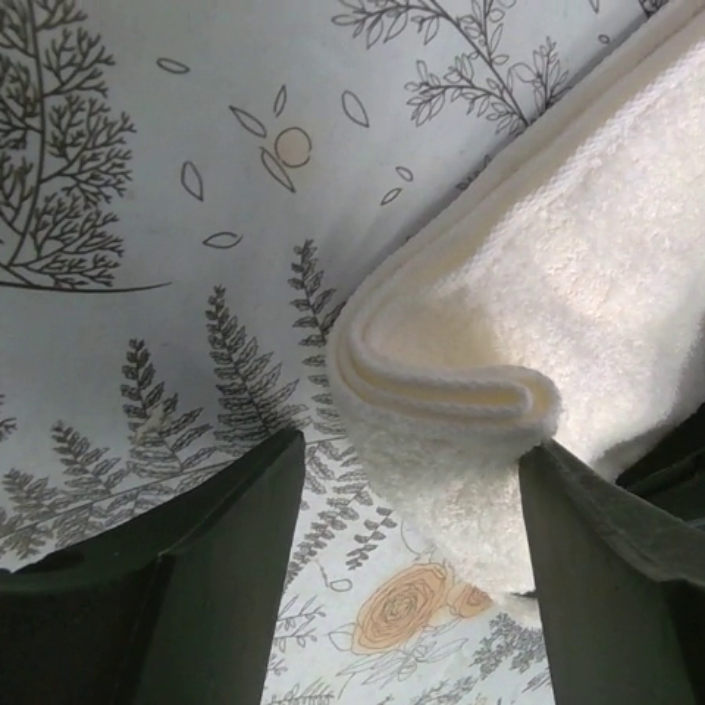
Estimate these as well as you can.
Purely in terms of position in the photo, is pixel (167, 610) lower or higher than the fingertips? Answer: lower
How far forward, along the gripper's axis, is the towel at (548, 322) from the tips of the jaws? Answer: around 2.6 centimeters
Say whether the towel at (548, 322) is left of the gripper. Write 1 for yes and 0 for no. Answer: 0
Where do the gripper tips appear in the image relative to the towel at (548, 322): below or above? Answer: below
